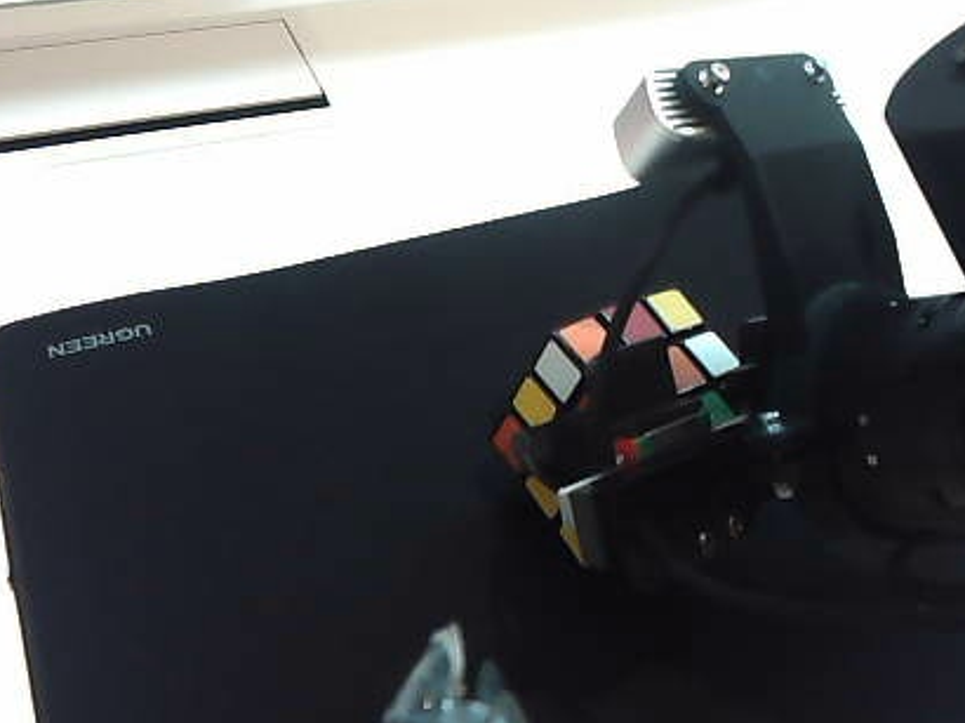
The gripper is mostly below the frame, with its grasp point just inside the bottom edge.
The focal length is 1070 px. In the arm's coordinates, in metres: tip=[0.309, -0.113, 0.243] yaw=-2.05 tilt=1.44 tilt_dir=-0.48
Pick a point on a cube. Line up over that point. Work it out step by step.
Cube: pixel (561, 370)
Where the gripper would land: below the image
Gap right in the image ~ 0.012 m
Gap up in the image ~ 0.185 m
Image right, in the arm's axes = (cos(yaw), sin(yaw)) = (cos(-2.05), sin(-2.05)) = (-0.461, -0.887)
Image up, in the arm's axes = (-sin(yaw), cos(yaw)) = (0.887, -0.461)
Move = gap right * image right + gap up * image up = 0.012 * (-0.461, -0.887) + 0.185 * (0.887, -0.461) = (0.159, -0.096) m
Target = tip + move = (0.309, -0.113) + (0.159, -0.096) = (0.468, -0.209) m
Length of the move = sqrt(0.159**2 + (-0.096)**2) = 0.186 m
Already lined up (within 0.02 m)? 0.186 >= 0.02, so no
